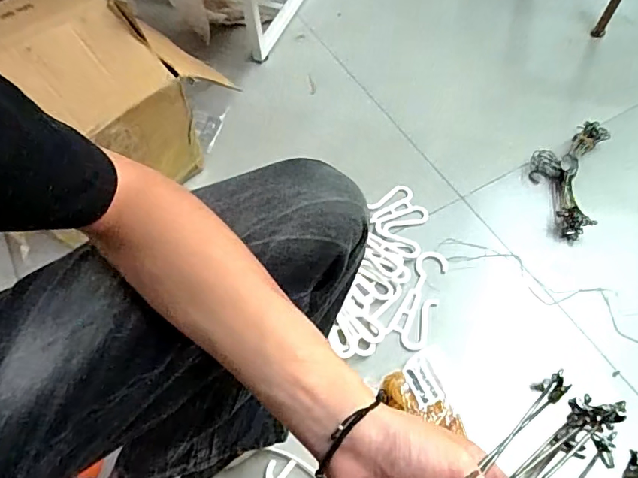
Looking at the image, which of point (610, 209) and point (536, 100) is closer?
point (610, 209)

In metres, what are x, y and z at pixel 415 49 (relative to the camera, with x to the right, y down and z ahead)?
(0.260, -0.502, 1.251)

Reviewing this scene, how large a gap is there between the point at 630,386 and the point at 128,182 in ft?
2.57

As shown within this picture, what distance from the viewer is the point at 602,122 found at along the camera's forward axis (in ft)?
3.30

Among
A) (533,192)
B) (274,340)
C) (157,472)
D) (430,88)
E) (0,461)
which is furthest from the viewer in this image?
(430,88)

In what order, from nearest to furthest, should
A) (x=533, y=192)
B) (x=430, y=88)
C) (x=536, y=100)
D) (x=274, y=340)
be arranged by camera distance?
(x=274, y=340) < (x=533, y=192) < (x=536, y=100) < (x=430, y=88)

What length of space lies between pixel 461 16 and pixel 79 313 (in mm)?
1183

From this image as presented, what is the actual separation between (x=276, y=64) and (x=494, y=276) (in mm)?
701

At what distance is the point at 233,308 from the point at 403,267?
21.62 inches

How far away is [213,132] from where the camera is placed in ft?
3.44

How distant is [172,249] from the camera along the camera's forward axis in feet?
1.16

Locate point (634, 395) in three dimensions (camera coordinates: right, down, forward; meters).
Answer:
(0.504, 0.250, 0.726)

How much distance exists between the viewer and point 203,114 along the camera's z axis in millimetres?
1086

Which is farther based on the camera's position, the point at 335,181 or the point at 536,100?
the point at 536,100

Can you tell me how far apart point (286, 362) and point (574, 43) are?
3.876 ft

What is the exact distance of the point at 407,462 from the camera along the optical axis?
0.29 meters

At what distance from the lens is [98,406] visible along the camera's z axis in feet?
1.37

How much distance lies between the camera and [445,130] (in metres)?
1.14

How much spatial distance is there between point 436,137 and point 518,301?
479 millimetres

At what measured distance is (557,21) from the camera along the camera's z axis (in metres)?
1.18

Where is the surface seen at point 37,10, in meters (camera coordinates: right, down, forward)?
(-0.450, -0.370, 0.837)

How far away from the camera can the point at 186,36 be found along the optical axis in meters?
1.29

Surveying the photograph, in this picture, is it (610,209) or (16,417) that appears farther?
(610,209)
